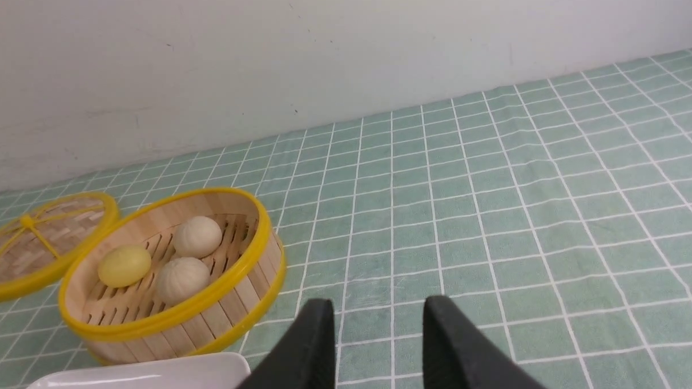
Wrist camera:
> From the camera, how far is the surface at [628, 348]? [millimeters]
Depth: 380 millimeters.
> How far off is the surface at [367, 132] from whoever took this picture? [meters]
About 0.799 meters from the camera.
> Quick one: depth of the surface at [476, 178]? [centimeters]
I'd estimate 61.5 centimeters.
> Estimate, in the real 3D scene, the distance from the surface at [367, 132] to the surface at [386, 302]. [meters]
I get 0.370 meters.
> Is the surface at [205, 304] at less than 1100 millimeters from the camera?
Yes
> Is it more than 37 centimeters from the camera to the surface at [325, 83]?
Yes
